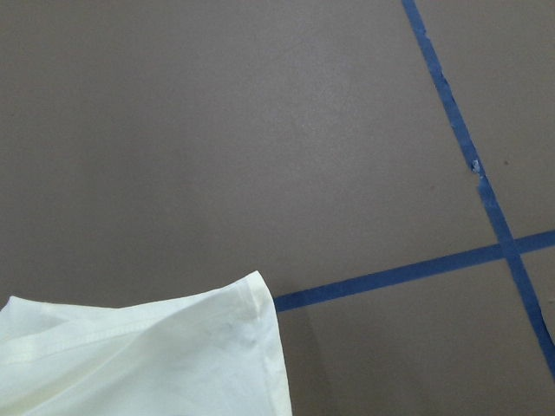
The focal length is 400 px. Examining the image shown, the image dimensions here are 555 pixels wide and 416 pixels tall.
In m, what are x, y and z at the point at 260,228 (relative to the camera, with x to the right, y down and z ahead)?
(-0.012, 0.015, 0.275)

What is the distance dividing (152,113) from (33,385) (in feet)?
0.647

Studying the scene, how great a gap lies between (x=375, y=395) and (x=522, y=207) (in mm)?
158

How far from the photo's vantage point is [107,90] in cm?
31.4

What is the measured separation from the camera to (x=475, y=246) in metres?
0.264

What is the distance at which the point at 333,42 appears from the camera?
0.318m

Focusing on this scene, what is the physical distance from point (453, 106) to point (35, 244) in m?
0.316

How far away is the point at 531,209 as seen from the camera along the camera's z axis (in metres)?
0.270

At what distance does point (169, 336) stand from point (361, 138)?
0.187 meters

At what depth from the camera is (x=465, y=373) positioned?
242mm

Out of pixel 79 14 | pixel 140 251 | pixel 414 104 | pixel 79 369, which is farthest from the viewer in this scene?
pixel 79 14

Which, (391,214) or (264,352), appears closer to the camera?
(264,352)

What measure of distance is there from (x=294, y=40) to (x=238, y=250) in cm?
17.5

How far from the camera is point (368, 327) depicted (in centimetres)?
25.2

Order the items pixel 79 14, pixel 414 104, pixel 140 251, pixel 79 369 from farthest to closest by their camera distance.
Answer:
1. pixel 79 14
2. pixel 414 104
3. pixel 140 251
4. pixel 79 369

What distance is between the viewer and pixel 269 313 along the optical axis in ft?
0.829

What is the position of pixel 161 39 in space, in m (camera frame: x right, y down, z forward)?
(-0.095, -0.137, 0.327)

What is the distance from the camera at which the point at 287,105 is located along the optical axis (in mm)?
303

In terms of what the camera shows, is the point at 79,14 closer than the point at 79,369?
No

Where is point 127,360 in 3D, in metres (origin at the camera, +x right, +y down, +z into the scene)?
(-0.091, 0.093, 0.243)

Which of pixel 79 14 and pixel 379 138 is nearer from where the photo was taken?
pixel 379 138

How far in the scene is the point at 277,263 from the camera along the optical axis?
267 mm

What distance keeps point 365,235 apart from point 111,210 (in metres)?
0.178
